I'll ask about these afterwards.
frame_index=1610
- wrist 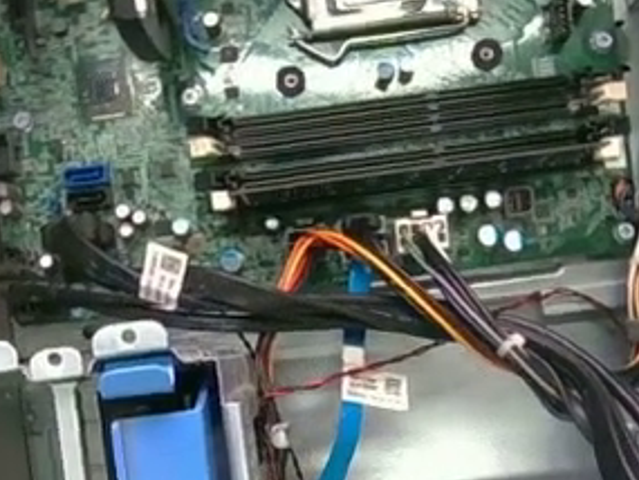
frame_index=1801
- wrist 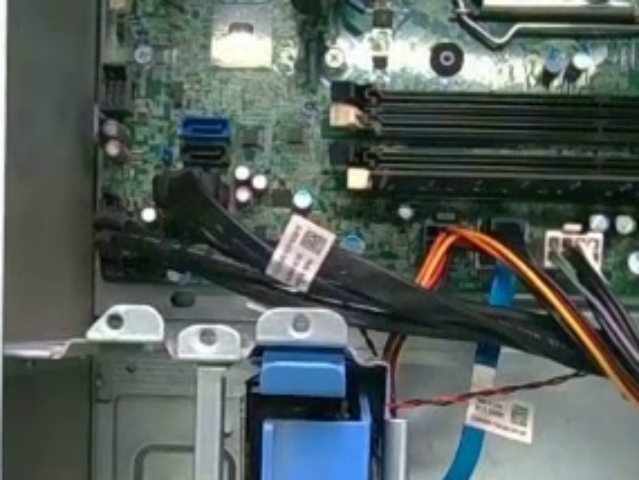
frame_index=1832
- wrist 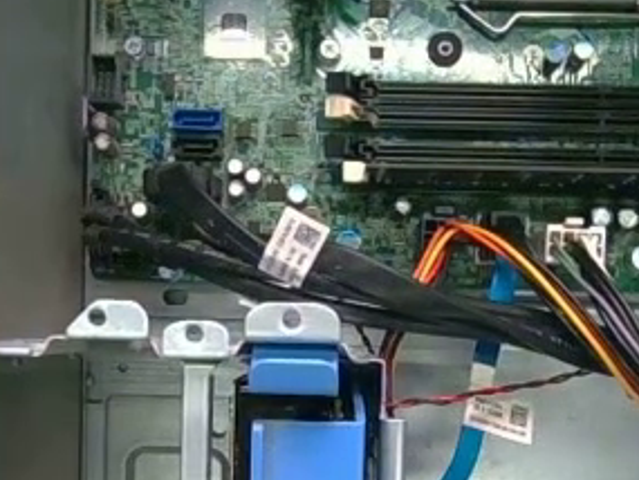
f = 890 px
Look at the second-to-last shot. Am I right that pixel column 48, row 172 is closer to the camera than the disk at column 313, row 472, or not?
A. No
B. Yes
A
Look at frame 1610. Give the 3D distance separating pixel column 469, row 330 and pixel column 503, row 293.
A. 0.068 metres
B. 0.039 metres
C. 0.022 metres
A
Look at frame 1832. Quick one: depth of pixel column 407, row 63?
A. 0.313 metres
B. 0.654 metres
A
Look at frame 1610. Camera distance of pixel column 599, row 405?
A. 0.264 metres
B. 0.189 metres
A
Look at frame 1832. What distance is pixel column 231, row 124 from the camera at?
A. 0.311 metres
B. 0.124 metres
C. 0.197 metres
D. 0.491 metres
A
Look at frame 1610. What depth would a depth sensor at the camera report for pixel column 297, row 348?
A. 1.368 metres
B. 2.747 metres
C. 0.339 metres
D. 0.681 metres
C
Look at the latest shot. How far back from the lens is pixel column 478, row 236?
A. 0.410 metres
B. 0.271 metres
B
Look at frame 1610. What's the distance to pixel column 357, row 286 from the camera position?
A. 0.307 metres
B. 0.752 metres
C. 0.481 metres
A
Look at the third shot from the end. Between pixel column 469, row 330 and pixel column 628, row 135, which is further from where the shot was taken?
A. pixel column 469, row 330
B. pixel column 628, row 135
B
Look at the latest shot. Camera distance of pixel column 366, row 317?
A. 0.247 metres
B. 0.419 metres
A
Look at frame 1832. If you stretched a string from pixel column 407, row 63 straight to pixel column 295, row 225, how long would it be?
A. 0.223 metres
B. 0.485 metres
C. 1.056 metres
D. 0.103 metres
D
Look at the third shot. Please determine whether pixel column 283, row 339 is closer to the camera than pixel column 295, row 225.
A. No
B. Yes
B
